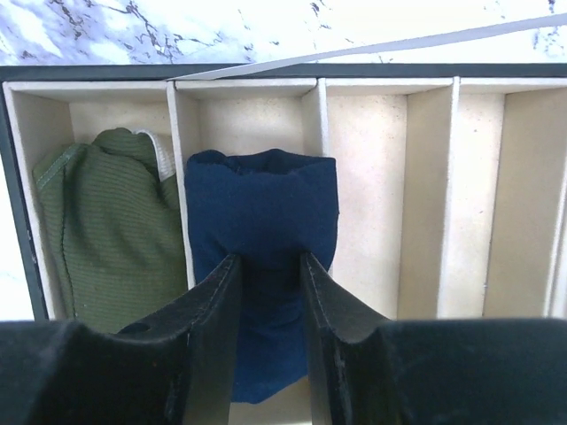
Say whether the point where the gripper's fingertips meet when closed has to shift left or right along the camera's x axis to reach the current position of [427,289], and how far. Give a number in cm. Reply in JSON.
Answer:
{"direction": "right", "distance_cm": 7.8}

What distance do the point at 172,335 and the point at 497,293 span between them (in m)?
0.21

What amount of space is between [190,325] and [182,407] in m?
0.02

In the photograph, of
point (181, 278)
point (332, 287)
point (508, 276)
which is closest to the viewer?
point (332, 287)

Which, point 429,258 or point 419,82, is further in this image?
point 429,258

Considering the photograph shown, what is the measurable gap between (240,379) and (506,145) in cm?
18.7

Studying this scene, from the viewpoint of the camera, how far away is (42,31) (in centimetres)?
16.3

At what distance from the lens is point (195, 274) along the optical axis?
0.15 metres

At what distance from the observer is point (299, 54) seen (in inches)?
7.02

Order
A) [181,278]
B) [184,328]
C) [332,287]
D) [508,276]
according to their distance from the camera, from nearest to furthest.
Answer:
[184,328], [332,287], [181,278], [508,276]

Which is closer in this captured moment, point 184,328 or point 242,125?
point 184,328

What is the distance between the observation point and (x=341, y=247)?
201 mm

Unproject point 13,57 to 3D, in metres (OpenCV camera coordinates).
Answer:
(-0.130, -0.075, 0.165)

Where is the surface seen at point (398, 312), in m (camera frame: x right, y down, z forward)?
(0.069, 0.060, 0.212)

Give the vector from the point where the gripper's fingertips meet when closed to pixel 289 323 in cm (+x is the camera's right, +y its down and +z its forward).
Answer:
(0.8, 2.8, 0.3)

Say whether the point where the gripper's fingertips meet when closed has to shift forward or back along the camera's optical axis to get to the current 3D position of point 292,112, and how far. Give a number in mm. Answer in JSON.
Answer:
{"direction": "forward", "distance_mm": 33}

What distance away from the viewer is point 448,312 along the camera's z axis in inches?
8.61

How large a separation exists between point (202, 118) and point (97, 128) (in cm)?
5.3

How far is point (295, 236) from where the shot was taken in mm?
138

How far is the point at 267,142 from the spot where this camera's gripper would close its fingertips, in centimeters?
6.7

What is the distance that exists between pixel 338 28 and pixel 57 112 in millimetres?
141

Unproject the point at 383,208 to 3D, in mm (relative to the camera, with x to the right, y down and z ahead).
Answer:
(55, -3, 198)

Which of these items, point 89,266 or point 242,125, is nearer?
point 89,266

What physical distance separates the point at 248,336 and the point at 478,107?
172 millimetres

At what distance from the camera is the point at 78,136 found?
0.17m

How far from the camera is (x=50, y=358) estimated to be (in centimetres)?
3.2

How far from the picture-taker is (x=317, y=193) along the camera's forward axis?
136mm
